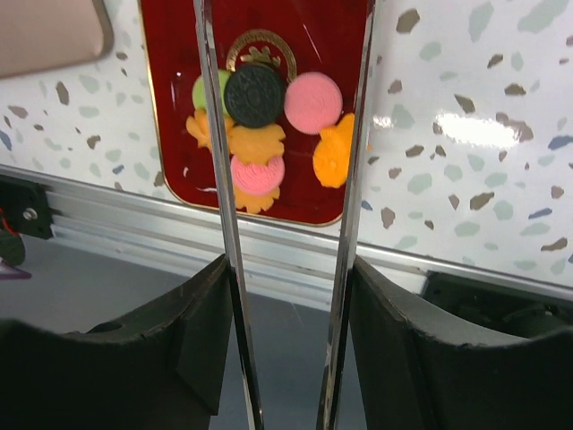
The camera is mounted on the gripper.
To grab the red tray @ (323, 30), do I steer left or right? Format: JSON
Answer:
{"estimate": "right"}
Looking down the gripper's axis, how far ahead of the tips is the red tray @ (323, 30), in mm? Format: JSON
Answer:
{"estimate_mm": 176}
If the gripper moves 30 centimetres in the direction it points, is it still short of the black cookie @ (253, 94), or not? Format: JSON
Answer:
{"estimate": false}
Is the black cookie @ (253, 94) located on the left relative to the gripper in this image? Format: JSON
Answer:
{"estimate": true}
